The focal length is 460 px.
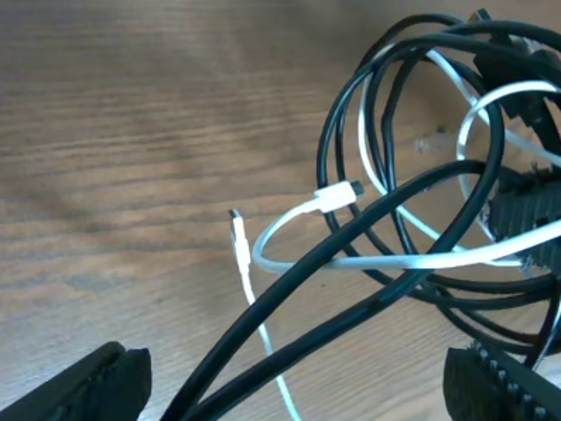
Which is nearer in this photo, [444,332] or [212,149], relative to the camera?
[212,149]

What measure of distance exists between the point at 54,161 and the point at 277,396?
0.702ft

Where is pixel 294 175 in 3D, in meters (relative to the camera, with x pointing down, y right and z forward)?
(-0.027, 0.011, 0.358)

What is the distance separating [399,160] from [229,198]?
17.0 cm

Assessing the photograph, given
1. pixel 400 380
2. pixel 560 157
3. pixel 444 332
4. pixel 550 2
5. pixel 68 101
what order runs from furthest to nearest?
pixel 550 2 → pixel 444 332 → pixel 400 380 → pixel 68 101 → pixel 560 157

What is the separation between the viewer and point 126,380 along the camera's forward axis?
0.312 feet

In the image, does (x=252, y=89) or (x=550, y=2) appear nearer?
(x=252, y=89)

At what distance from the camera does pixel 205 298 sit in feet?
1.022

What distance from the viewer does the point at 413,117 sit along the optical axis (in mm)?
429

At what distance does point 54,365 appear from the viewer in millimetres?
265

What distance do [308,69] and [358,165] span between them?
0.295 feet

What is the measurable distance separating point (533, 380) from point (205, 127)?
0.284m

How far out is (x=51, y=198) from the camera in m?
0.276

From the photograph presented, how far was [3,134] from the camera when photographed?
0.883 feet

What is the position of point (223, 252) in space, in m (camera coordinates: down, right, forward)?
(0.029, -0.039, 0.322)

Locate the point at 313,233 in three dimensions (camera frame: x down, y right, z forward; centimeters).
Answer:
(1.8, 2.6, 35.8)

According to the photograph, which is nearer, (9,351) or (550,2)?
(9,351)

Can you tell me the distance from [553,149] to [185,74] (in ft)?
0.819

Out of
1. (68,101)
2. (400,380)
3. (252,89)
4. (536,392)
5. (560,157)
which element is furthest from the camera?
(400,380)

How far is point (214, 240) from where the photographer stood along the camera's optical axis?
0.320 meters

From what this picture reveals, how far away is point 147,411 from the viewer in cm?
28.4

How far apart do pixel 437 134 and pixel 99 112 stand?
12.02 inches

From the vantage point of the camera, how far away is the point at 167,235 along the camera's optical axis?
0.305 metres
